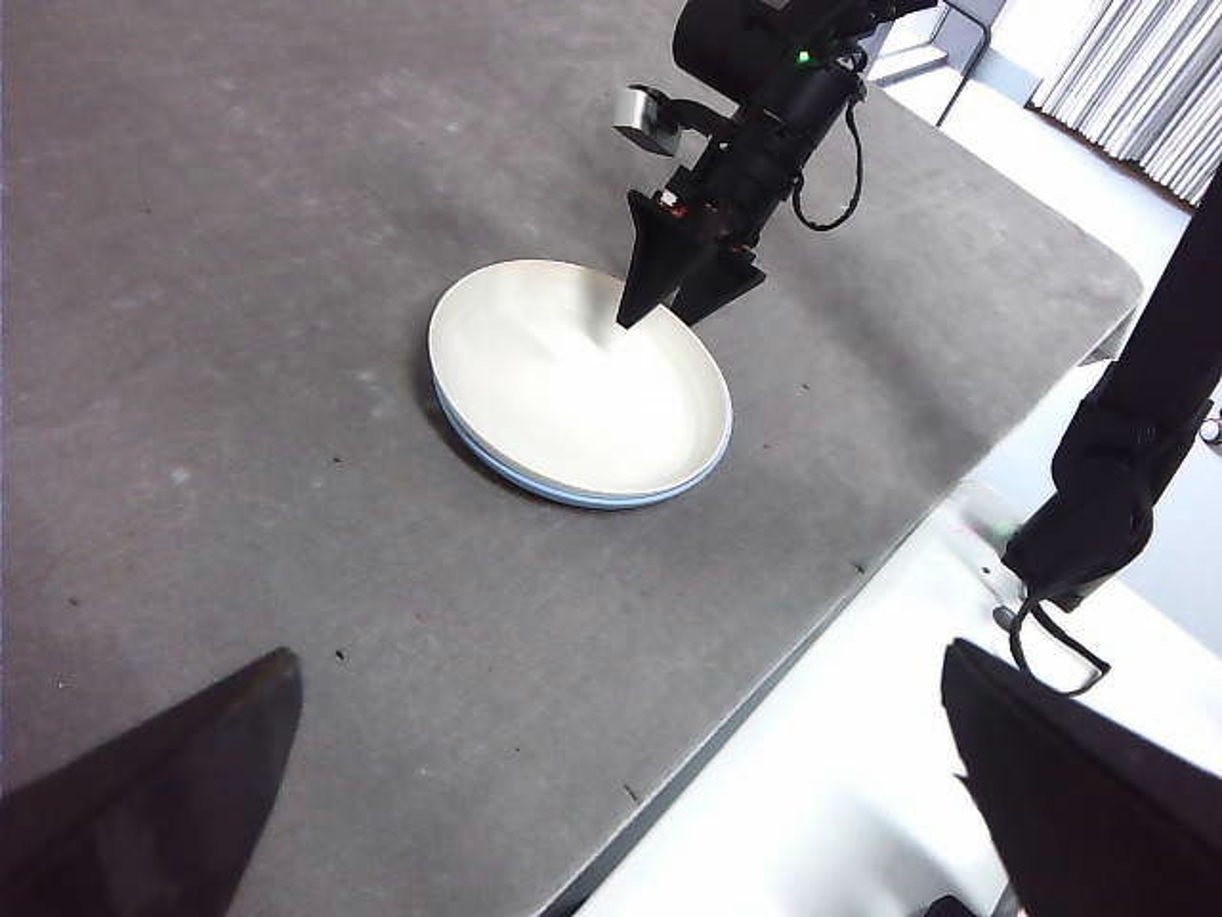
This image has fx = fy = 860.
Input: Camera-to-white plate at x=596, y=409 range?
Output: Approx. 571 millimeters.
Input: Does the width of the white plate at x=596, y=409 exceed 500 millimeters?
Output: No.
